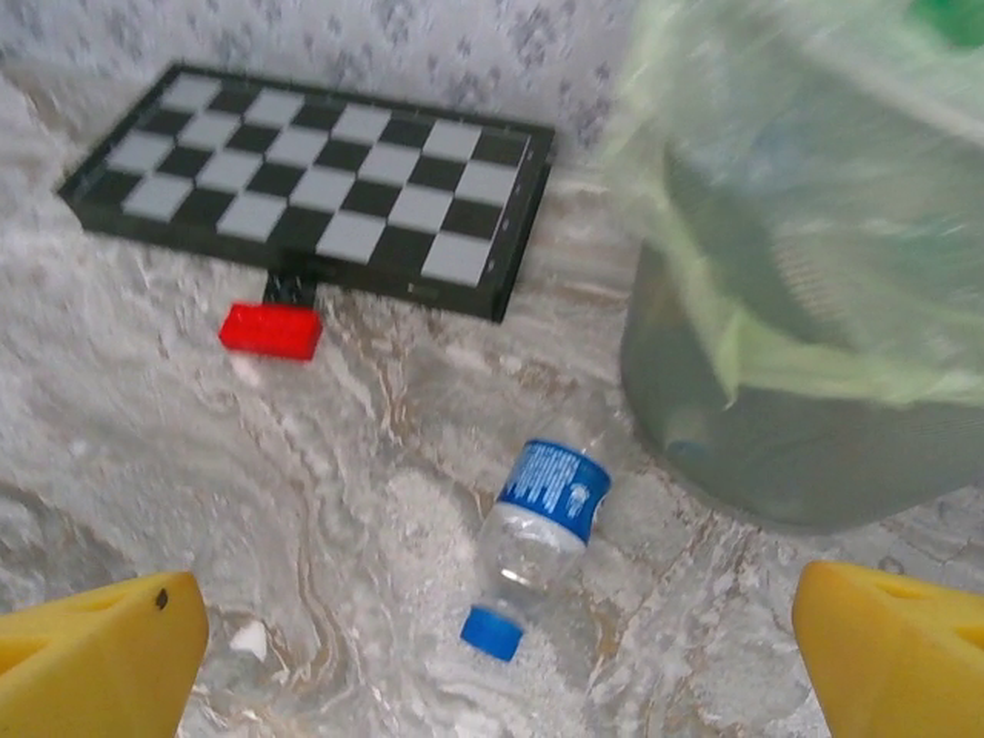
Q1. Assuming camera axes x right, y down, z forward, what's the position vector of the blue-capped bottle with respect to the gripper fingertips, in cm?
A1. (2.0, 5.0, 21.9)

Q2. Using camera axes x right, y down, z forward, what displacement in cm would take the gripper's fingertips to the blue label?
A2. (3.2, 2.4, 22.9)

